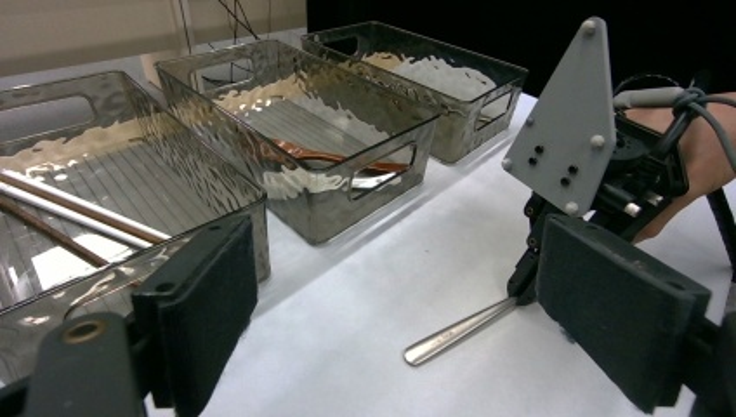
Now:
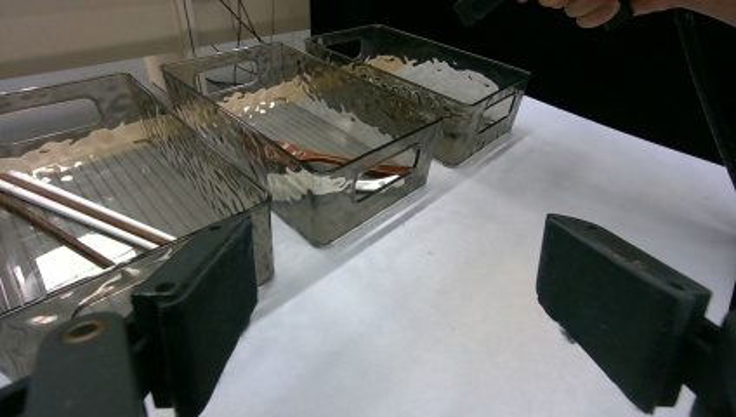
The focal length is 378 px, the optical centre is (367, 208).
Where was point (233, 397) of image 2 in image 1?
[229, 396]
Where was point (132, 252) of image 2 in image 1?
[128, 252]
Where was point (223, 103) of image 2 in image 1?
[218, 101]
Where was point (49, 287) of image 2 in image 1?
[45, 287]
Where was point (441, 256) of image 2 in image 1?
[438, 254]
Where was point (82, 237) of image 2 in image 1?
[77, 236]
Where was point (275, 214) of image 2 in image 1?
[271, 212]
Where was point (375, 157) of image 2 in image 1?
[372, 154]
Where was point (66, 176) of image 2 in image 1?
[60, 175]
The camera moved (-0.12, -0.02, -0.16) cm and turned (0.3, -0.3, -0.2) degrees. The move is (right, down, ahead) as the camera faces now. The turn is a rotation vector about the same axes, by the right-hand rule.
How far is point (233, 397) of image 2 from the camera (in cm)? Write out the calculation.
In image 1: (229, 396)
Lens distortion: small
Corrected for the turn = (229, 396) rotated by (-0.3, 0.3, 0.2) degrees = (230, 398)
Disparity in x = 230 − 233 = -3 px, too small to triangulate
Estimated depth ≈ 21.7 cm
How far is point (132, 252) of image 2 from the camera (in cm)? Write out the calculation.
In image 1: (128, 252)
Lens distortion: small
Corrected for the turn = (128, 252) rotated by (-0.3, 0.3, 0.2) degrees = (130, 253)
Disparity in x = 130 − 132 = -2 px, too small to triangulate
Estimated depth ≈ 28.8 cm
